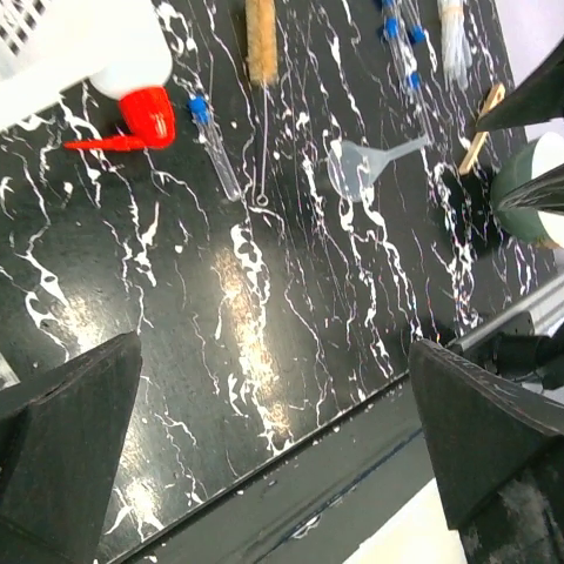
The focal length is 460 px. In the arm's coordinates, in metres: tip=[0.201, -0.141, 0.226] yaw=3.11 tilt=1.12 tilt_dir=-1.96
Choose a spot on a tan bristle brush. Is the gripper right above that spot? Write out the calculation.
Tan bristle brush: at (266, 41)
Where the gripper would land: (101, 345)
Gap right in the picture ≈ 0.117 m
Gap up in the picture ≈ 0.270 m
Picture right, in the arm's axes = (cos(yaw), sin(yaw)) = (cos(3.11), sin(3.11)) = (-1.000, 0.032)
Picture up, in the arm's axes = (-sin(yaw), cos(yaw)) = (-0.032, -1.000)
Move = gap right × picture right + gap up × picture up = 0.117 × (-1.000, 0.032) + 0.270 × (-0.032, -1.000) = (-0.126, -0.266) m
Goal = tip + move = (0.201, -0.141) + (-0.126, -0.266) = (0.075, -0.407) m
Distance to move = √((-0.126)² + (-0.266)²) = 0.294 m
Lined up (within 0.02 m)? 0.294 ≥ 0.02, so no
